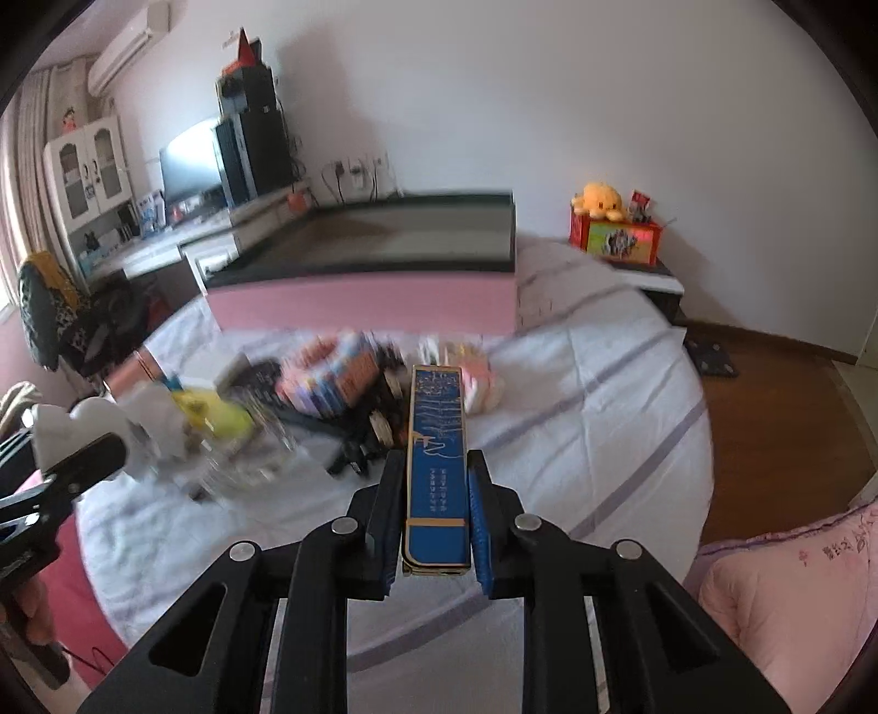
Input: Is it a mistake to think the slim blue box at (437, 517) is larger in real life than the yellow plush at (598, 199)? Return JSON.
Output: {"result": "yes"}
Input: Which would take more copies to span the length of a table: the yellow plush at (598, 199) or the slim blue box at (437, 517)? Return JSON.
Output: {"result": "the slim blue box"}
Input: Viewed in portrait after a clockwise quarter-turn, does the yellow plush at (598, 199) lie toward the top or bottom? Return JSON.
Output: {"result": "bottom"}
